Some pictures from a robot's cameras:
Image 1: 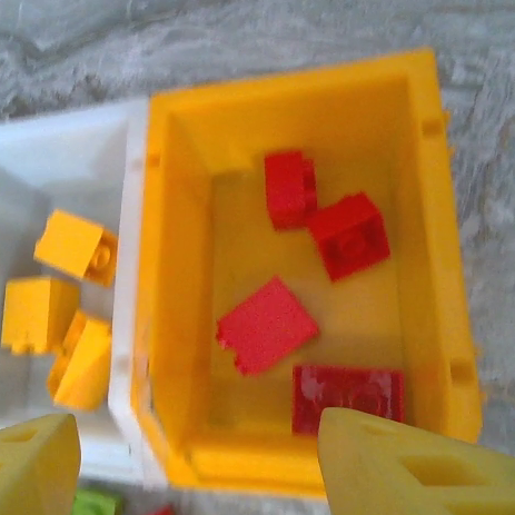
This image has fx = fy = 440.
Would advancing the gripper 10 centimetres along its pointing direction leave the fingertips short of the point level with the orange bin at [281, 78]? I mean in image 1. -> Yes.
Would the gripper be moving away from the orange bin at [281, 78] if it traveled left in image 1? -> Yes.
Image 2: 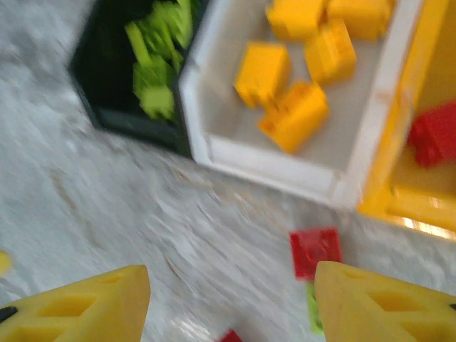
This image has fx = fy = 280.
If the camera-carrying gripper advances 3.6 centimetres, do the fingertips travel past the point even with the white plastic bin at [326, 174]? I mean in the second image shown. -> No.
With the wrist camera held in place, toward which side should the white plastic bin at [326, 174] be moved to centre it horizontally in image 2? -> left
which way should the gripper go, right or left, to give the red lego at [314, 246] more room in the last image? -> left
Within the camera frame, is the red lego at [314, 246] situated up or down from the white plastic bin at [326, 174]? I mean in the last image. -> down
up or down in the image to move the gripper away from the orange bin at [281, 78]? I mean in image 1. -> down
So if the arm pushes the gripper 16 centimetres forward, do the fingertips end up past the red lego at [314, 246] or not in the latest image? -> Yes.
